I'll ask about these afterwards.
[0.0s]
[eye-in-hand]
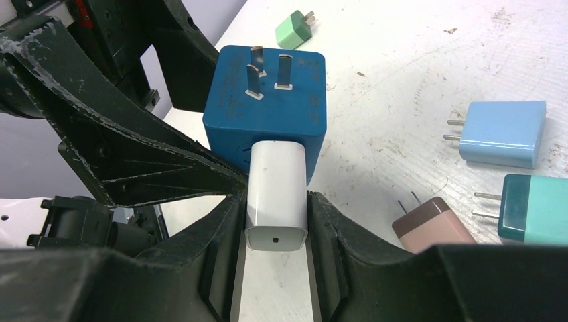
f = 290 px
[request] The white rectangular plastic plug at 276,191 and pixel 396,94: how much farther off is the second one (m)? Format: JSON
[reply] {"estimate_m": 0.161}
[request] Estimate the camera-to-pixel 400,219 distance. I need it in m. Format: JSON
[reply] {"estimate_m": 0.211}
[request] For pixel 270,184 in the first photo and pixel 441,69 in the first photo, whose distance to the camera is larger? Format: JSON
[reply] {"estimate": "pixel 441,69 in the first photo"}
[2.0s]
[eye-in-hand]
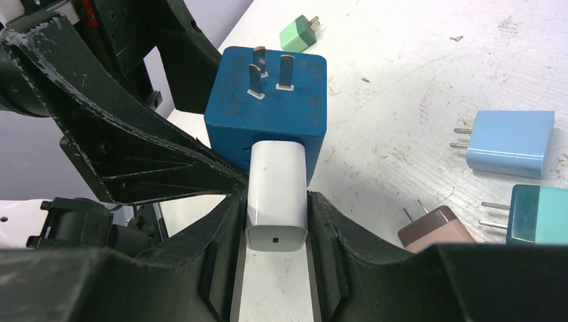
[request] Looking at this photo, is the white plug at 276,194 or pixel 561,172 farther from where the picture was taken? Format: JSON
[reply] {"estimate": "pixel 561,172"}
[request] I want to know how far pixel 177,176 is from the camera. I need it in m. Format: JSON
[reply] {"estimate_m": 0.164}
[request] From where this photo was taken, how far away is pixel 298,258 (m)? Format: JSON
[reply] {"estimate_m": 0.287}
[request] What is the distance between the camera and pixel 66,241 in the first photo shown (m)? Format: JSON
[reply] {"estimate_m": 0.353}
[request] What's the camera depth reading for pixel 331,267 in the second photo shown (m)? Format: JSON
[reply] {"estimate_m": 0.076}
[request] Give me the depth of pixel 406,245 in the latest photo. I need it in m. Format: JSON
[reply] {"estimate_m": 0.205}
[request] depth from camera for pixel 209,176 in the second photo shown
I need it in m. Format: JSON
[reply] {"estimate_m": 0.162}
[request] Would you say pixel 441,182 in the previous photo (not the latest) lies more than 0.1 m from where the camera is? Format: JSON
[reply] {"estimate": true}
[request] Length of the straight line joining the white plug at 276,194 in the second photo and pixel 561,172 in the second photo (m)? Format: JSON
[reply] {"estimate_m": 0.196}
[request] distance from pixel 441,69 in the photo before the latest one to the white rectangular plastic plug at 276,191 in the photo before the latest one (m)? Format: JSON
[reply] {"estimate_m": 0.226}
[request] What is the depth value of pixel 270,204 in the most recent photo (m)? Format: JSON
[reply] {"estimate_m": 0.121}
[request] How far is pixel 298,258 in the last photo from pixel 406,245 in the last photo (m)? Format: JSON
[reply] {"estimate_m": 0.115}
